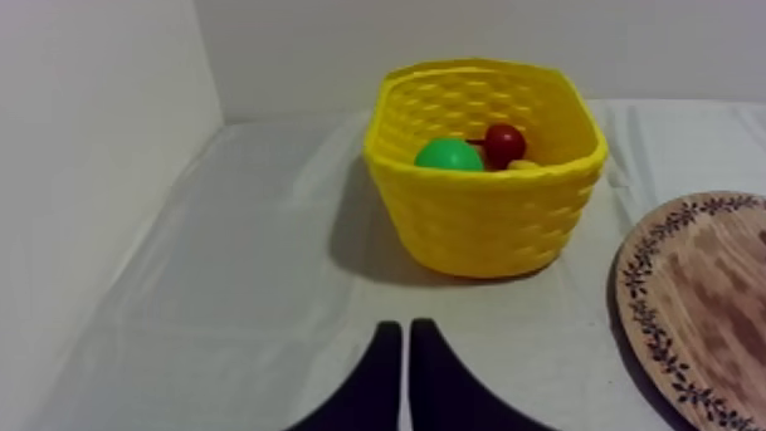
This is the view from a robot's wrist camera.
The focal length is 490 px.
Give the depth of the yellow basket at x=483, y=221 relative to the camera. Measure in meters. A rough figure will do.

0.35 m

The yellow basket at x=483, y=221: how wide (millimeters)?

173 mm

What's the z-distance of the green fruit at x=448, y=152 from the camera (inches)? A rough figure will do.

18 in

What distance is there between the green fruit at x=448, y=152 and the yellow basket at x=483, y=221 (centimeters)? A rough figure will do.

12 cm

